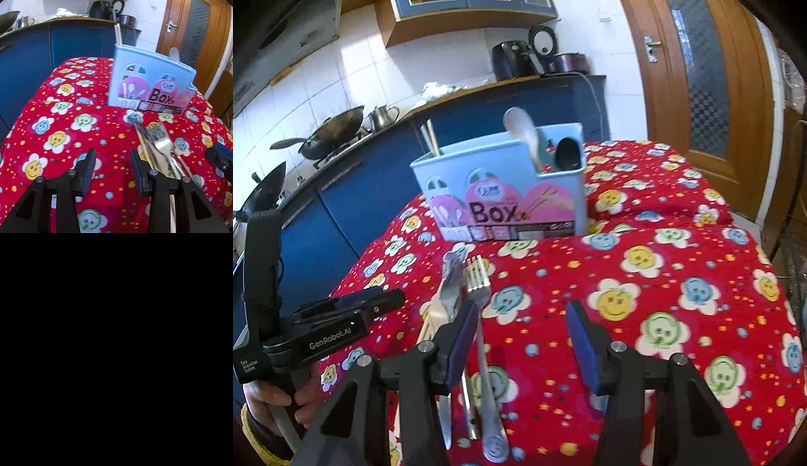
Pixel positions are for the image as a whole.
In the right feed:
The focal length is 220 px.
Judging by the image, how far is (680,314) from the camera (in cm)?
12.3

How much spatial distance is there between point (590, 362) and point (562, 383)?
0.059m

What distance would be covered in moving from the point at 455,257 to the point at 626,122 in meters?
1.488

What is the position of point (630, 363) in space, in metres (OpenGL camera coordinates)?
(0.040, -0.042, -0.065)

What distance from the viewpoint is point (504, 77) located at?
0.946m

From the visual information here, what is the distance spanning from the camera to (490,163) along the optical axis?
0.631 ft

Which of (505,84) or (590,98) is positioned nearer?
(505,84)

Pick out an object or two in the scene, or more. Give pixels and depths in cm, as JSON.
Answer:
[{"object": "fork", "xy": [480, 298], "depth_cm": 19.1}]

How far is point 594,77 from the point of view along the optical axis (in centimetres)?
101.2

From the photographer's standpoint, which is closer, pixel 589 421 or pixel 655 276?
pixel 589 421

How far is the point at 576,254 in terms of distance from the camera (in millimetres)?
201

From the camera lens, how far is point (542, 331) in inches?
5.94

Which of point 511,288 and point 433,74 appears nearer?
point 511,288

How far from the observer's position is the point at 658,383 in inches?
2.40

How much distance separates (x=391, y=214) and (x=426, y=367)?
0.718m

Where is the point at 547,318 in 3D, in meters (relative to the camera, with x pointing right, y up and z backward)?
(0.020, -0.052, -0.159)

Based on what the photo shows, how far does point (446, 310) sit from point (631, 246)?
0.578 ft

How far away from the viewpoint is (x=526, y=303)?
175 mm
